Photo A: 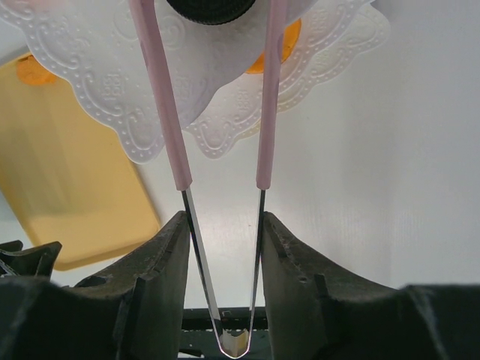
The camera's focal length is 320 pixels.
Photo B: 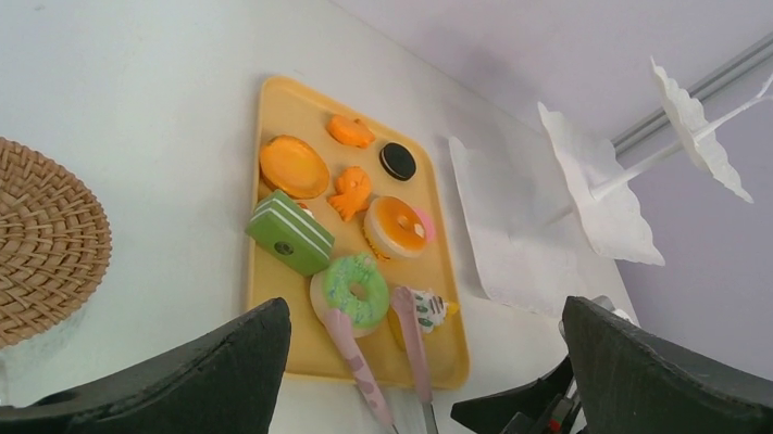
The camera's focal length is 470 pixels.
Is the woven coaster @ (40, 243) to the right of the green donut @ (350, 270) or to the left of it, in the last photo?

Left

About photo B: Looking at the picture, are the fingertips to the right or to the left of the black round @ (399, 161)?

Right

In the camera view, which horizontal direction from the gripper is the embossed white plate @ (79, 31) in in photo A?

Left

